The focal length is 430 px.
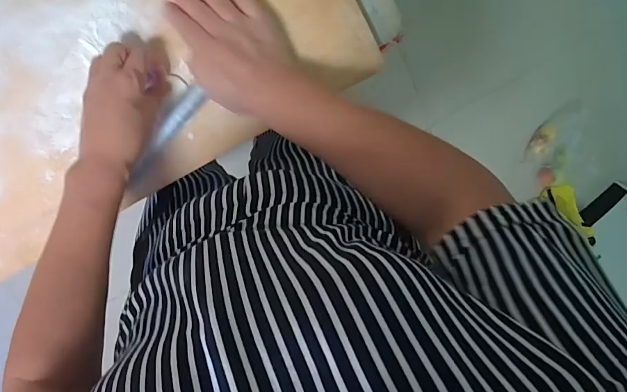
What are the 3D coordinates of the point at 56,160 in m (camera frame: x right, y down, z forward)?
(-0.298, -0.047, 0.436)

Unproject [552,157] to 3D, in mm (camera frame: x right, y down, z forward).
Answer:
(1027, -170, 1587)

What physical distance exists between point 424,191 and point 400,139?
0.051 metres

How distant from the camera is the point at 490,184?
0.319 metres

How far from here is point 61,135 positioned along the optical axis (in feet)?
1.405

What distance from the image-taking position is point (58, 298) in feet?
0.919

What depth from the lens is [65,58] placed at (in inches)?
15.66

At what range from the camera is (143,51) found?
1.255 feet

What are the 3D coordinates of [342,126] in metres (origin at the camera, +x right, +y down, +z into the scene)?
(0.027, -0.062, 0.384)

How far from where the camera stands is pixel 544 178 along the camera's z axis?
1702 mm

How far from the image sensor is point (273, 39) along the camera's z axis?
0.411 metres

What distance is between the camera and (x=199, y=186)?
50.4 cm

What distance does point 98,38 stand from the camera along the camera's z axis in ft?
1.304

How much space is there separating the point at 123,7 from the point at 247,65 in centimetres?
15.5
